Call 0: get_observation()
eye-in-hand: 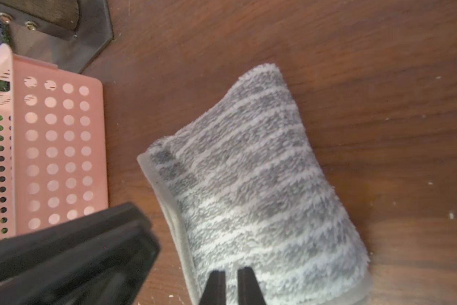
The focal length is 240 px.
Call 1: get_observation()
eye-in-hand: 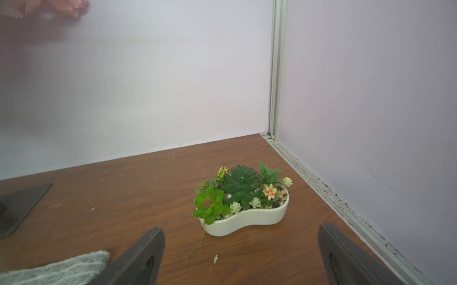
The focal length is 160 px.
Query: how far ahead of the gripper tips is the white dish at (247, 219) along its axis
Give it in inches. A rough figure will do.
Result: Approx. 5 in.
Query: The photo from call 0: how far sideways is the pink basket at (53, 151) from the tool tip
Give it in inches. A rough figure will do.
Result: Left: 6 in.
